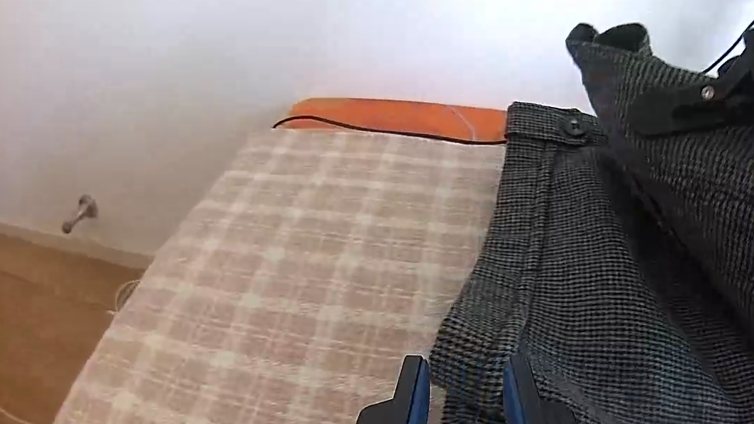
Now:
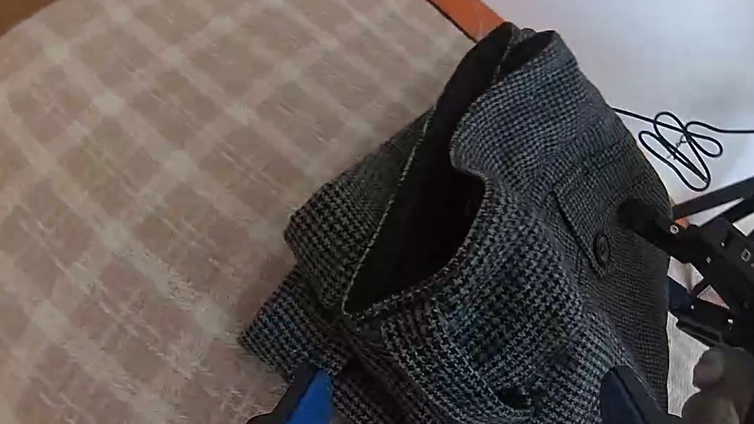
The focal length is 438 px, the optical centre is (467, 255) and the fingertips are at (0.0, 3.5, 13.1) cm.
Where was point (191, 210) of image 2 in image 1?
[339, 405]
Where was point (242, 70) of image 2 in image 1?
[312, 280]
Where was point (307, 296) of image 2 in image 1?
[469, 415]
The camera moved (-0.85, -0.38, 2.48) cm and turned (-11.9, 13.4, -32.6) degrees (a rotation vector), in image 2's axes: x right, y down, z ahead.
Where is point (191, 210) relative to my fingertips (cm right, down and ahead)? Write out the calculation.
Match in image 1: (339, 405)
Lens distortion: too large to triangulate
Depth by eye ~ 14.0 cm
Right of the camera ~ -10.3 cm
Down from the camera ~ -1.7 cm
From the fingertips = (right, down, depth) - fingertips = (-10.3, -1.7, 14.0) - (0.0, 3.5, 13.1) = (-10.3, -5.2, 0.9) cm
Between the fingers? no
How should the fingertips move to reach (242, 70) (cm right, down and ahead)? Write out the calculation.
Match in image 1: (312, 280)
Lens distortion: too large to triangulate
Depth by eye ~ 17.7 cm
Right of the camera ~ -10.8 cm
Down from the camera ~ -8.9 cm
From the fingertips = (right, down, depth) - fingertips = (-10.8, -8.9, 17.7) - (0.0, 3.5, 13.1) = (-10.8, -12.4, 4.6) cm
Between the fingers? no
